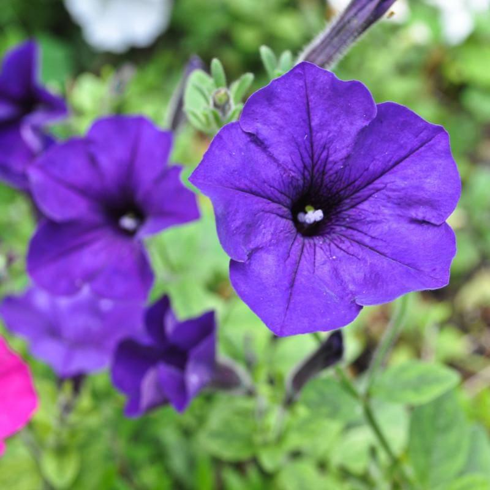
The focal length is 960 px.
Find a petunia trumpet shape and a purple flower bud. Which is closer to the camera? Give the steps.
Petunia trumpet shape: pixel (340, 181), depth ≈ 23.9 cm
Purple flower bud: pixel (166, 360), depth ≈ 28.2 cm
Compare the depths: 23.9 < 28.2
Closer: petunia trumpet shape
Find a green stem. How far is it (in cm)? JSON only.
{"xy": [388, 341], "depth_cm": 27.6}
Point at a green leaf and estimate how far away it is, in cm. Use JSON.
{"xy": [414, 383], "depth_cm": 27.7}
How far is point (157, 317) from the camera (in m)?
0.280
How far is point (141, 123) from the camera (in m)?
0.284
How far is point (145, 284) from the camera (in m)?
0.286
